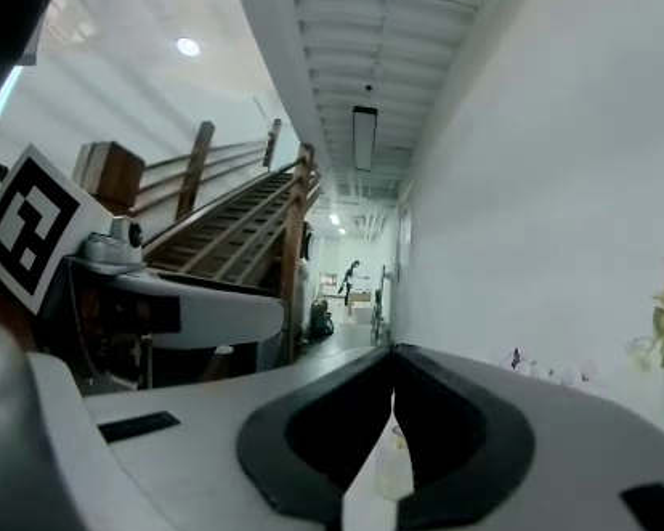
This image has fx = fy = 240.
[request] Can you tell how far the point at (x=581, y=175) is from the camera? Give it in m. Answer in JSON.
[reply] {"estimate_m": 0.37}
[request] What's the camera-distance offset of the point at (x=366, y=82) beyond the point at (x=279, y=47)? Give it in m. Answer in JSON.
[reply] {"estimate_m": 0.52}
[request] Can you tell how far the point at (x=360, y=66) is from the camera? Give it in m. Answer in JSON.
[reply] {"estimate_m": 1.69}
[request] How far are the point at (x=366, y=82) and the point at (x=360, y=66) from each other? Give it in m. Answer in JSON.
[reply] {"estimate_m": 0.24}
